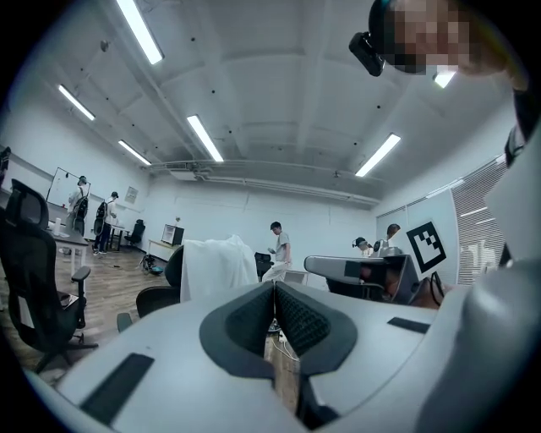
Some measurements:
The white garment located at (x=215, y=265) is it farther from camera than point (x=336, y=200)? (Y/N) N
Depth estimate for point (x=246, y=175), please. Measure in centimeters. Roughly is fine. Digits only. 395
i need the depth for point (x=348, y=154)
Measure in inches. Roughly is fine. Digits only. 119
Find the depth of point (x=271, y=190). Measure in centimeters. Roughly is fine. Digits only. 400
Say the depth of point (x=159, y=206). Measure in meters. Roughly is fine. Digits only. 4.00
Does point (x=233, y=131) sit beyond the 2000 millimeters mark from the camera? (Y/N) Y
